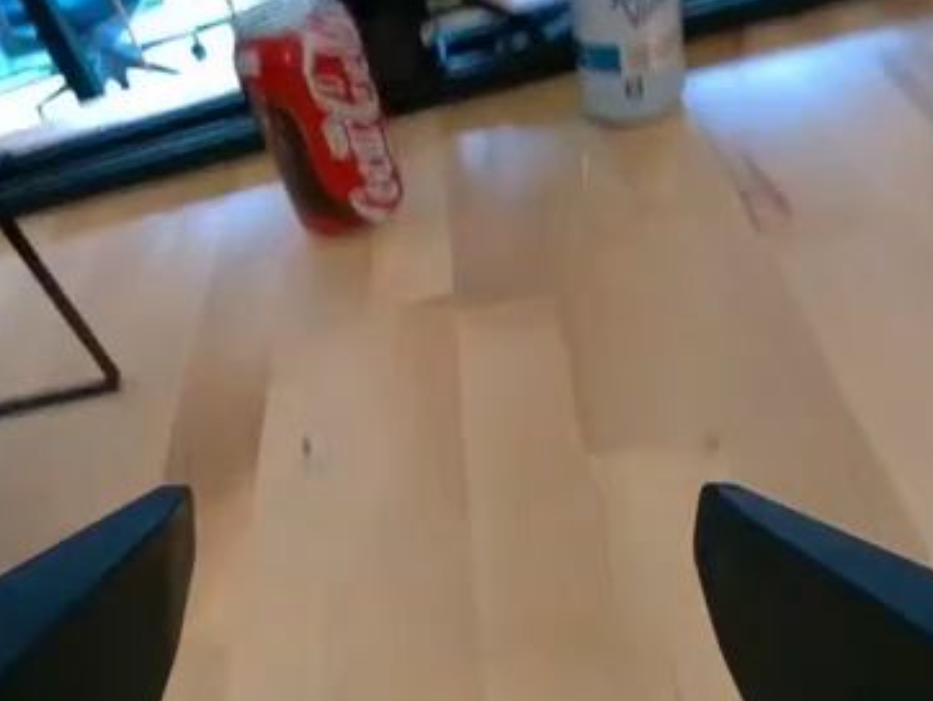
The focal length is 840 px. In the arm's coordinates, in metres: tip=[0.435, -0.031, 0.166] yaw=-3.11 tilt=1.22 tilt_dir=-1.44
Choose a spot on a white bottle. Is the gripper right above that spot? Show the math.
White bottle: at (632, 9)
Going straight down, the gripper lands: below the picture
Offset right in the picture ≈ 0.112 m
Offset up in the picture ≈ 0.368 m
Picture right, in the arm's axes = (cos(yaw), sin(yaw)) = (cos(-3.11), sin(-3.11)) = (-1.000, -0.032)
Picture up, in the arm's axes = (-sin(yaw), cos(yaw)) = (0.032, -1.000)
Move = offset right * picture right + offset up * picture up = 0.112 * (-1.000, -0.032) + 0.368 * (0.032, -1.000) = (-0.100, -0.372) m
Target = tip + move = (0.435, -0.031) + (-0.100, -0.372) = (0.335, -0.403) m
Distance to move = sqrt((-0.100)^2 + (-0.372)^2) = 0.385 m
Lined up (within 0.02 m)? 0.385 >= 0.02, so no
